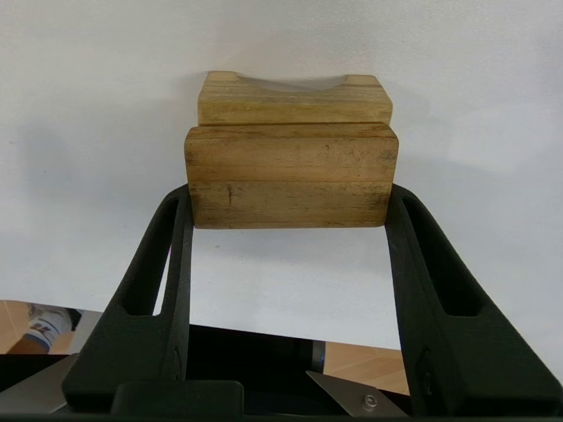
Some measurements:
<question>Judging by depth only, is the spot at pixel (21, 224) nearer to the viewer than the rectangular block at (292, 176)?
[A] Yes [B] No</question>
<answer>B</answer>
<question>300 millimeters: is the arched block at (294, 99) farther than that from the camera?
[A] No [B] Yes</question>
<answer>A</answer>
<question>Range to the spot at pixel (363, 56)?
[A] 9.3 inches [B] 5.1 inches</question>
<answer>B</answer>
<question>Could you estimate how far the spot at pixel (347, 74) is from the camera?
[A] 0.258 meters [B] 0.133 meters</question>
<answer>B</answer>
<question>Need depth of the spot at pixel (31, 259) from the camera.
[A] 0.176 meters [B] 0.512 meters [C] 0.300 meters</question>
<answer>A</answer>
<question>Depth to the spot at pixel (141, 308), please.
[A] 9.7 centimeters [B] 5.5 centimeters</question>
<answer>A</answer>
